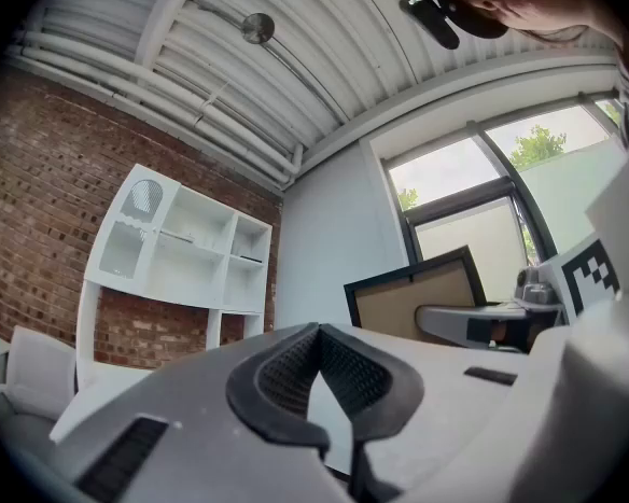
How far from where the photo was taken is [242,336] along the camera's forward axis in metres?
1.138

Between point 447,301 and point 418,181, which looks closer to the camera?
point 447,301

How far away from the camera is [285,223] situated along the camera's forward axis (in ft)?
5.665

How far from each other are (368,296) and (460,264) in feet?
0.360

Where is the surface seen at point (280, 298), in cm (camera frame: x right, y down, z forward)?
(-30.9, 43.3, 143.6)

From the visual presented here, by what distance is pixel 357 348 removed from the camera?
0.074 meters

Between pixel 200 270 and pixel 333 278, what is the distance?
0.919 meters

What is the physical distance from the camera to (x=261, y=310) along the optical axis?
1009mm

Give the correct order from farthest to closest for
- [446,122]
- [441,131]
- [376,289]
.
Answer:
[441,131] > [446,122] > [376,289]

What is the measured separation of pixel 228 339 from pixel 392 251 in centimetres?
128.2

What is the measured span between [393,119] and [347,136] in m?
0.465

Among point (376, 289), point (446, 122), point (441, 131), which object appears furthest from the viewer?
point (441, 131)

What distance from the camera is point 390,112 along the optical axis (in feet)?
3.452

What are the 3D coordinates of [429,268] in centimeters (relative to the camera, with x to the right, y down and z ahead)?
(12.3, 1.9, 15.2)

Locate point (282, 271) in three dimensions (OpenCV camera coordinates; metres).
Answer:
(-0.302, 0.195, 1.521)

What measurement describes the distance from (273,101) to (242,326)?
1.970m

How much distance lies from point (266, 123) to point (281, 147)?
0.989ft

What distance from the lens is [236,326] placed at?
112.4cm

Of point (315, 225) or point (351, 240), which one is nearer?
point (351, 240)

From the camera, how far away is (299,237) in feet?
4.932

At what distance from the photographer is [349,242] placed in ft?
3.712

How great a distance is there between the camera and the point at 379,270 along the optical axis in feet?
3.050

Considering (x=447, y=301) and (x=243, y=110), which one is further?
(x=243, y=110)
